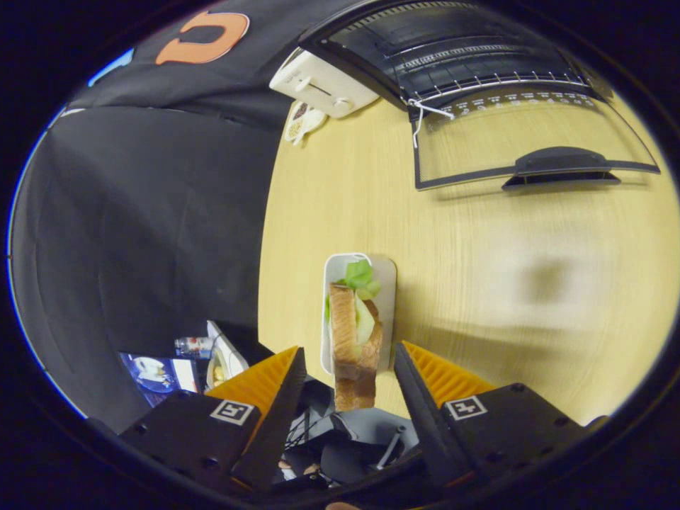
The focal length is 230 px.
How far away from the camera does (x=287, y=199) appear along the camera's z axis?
0.446 metres

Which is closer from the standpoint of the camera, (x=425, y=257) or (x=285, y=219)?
(x=425, y=257)

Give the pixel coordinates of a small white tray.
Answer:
[385,283]

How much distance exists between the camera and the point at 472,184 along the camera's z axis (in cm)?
19.8

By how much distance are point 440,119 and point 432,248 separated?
0.189 m

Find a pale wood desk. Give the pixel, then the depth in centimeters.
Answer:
(491, 283), 17.3 centimeters

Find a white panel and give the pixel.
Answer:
(321,85)

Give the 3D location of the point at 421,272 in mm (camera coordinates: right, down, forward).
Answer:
(85, 21, 229)

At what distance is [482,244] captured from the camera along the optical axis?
187 mm

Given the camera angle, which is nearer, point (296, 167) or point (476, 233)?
point (476, 233)

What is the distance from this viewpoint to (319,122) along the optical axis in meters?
0.369

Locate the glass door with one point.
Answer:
(527, 142)

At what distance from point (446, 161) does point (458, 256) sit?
12.0 centimetres

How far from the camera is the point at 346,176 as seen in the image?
330 millimetres

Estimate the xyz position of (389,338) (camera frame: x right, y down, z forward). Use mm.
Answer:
(53, 106, 231)

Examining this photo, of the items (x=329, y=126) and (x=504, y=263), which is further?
(x=329, y=126)

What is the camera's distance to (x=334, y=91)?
10.19 inches

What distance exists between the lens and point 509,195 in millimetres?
170

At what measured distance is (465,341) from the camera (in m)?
0.175

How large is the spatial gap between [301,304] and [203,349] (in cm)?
94.6

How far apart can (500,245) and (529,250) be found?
3.1 centimetres

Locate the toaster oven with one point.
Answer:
(456, 57)
